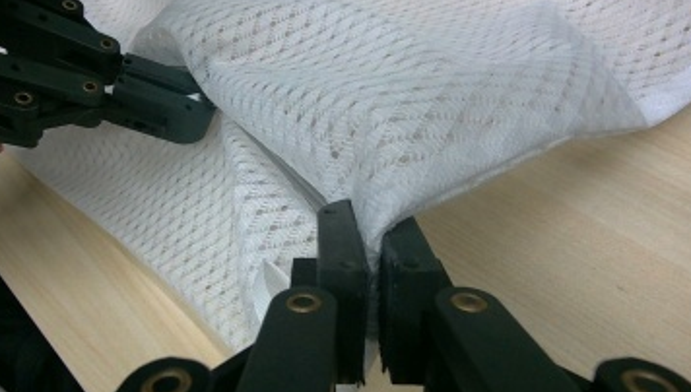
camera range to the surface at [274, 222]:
15 centimeters
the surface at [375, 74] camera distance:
16 centimeters
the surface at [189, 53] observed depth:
17 centimeters
